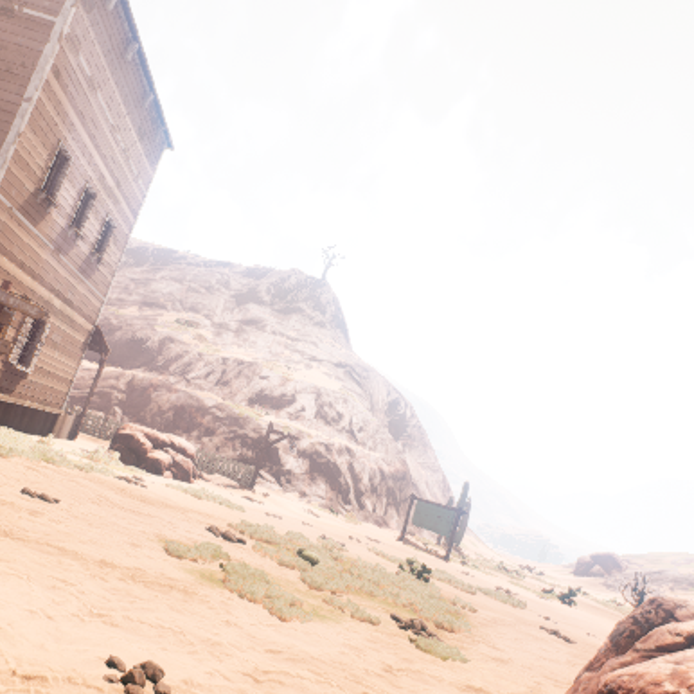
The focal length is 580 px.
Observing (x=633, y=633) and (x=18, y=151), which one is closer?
(x=633, y=633)

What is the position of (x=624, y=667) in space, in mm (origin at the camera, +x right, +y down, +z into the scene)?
(1833, 2166, 3999)

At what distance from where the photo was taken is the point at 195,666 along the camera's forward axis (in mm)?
3987

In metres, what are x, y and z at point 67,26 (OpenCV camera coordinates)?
(-6.11, -6.93, 12.21)

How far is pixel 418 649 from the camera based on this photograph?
23.1ft

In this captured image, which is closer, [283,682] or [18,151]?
[283,682]

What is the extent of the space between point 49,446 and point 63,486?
4952mm

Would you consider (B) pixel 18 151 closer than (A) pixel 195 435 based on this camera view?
Yes

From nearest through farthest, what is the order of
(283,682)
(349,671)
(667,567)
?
(283,682) < (349,671) < (667,567)

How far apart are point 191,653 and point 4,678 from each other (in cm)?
160

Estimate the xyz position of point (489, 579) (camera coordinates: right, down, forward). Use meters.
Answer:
(5.09, 8.57, 21.36)

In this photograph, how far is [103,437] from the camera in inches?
940

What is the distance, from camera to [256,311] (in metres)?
52.1

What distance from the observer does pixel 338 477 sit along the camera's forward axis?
95.3 feet

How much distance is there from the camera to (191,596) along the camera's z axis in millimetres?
5868

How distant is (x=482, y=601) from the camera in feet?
45.3

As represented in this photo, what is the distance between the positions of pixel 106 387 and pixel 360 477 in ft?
46.5

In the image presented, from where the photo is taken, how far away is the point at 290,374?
36.1 meters

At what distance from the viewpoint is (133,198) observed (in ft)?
61.8

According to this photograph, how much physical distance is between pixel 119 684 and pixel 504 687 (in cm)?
505

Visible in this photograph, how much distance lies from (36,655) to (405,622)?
6.22 meters

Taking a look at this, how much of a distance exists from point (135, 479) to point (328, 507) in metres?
14.1

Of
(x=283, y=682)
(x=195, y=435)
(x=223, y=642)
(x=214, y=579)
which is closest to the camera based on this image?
(x=283, y=682)
